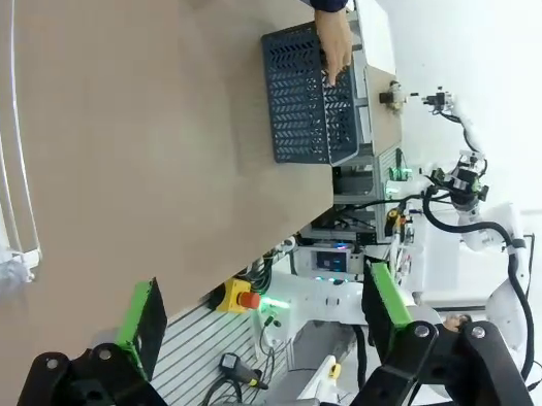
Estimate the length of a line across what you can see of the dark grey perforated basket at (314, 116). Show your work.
Real span: about 28.3 cm
Edge pixels: (304, 25), (319, 163)
Span in pixels = sqrt((319 - 304)^2 + (163 - 25)^2) = 139 px
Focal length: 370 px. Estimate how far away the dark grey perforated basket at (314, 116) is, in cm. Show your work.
Distance from the camera = focal length * real span / span in pixels = 370 * 28.3 / 139 = 75.3 cm
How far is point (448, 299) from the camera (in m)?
4.196
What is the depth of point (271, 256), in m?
0.987
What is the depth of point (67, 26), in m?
0.367
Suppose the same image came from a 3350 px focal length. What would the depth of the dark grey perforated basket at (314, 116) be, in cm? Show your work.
Distance from the camera = focal length * real span / span in pixels = 3350 * 28.3 / 139 = 682.1 cm
